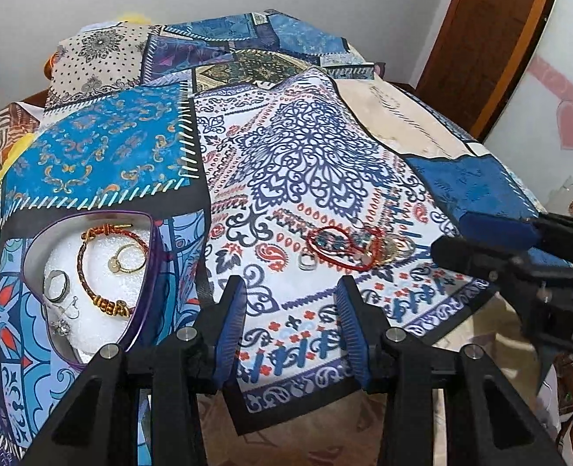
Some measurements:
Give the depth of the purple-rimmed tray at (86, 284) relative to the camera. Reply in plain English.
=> I'd say 114 millimetres.
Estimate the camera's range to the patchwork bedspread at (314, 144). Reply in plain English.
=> 184 millimetres from the camera.
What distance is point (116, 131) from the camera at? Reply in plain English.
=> 219 millimetres from the camera.
